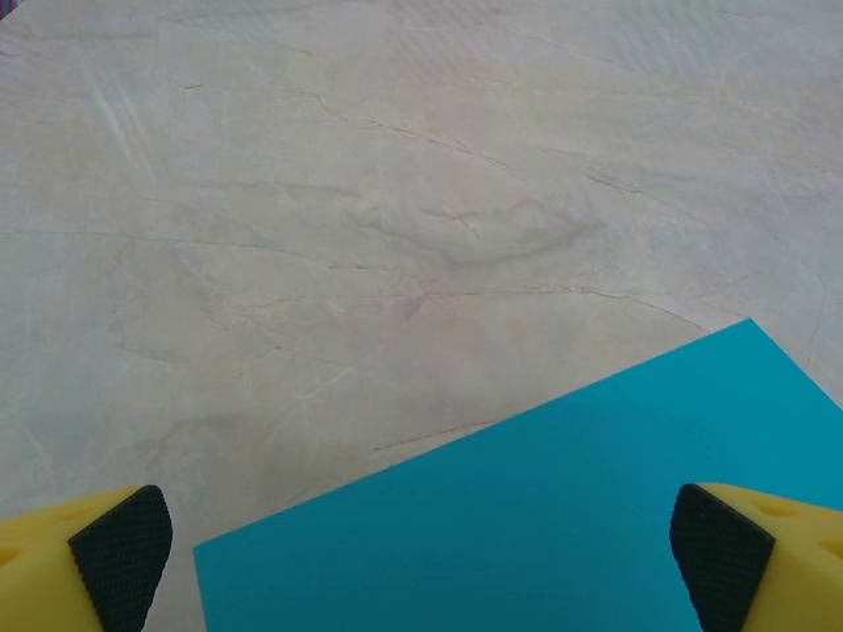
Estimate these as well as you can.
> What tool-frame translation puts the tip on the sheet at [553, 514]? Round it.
right by 0.04 m, down by 0.04 m, forward by 0.03 m
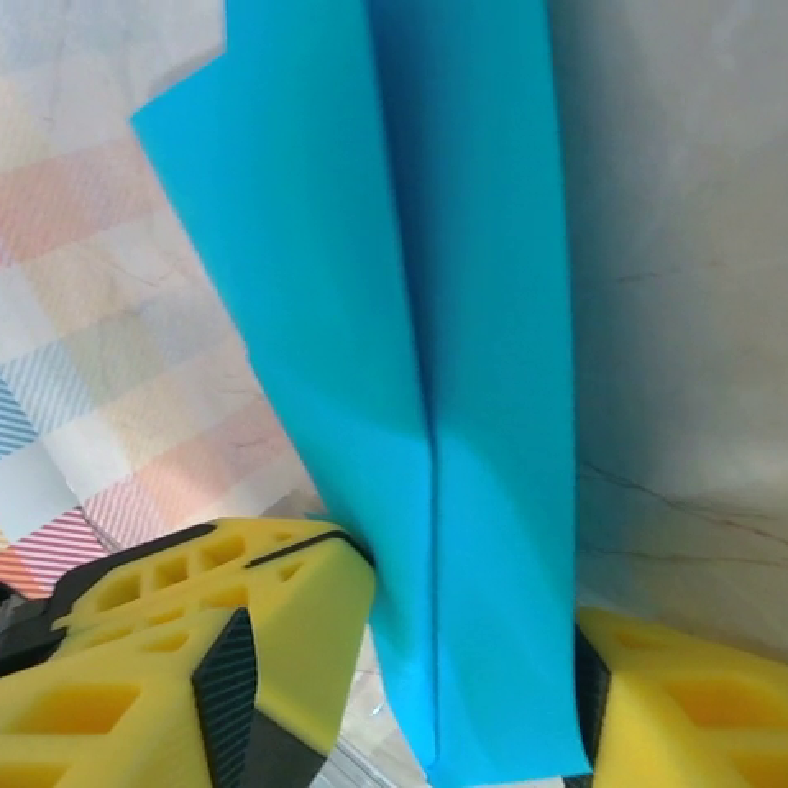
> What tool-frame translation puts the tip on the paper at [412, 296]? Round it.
right by 0.00 m, up by 0.05 m, forward by 0.02 m
